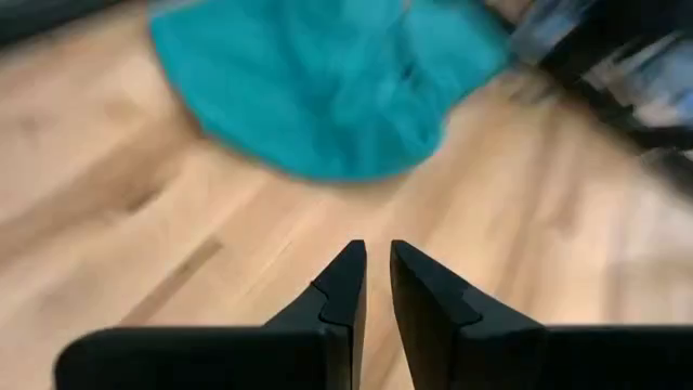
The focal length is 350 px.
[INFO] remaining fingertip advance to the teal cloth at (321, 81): 197 millimetres
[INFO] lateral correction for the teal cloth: left by 33 millimetres
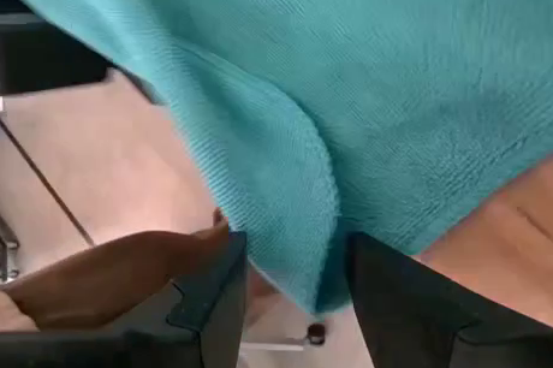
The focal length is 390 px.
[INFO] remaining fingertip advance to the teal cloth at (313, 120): 11 millimetres
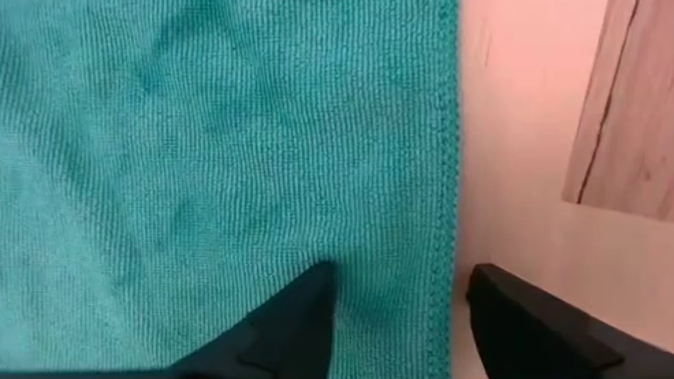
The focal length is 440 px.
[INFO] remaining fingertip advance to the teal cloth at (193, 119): 7 millimetres
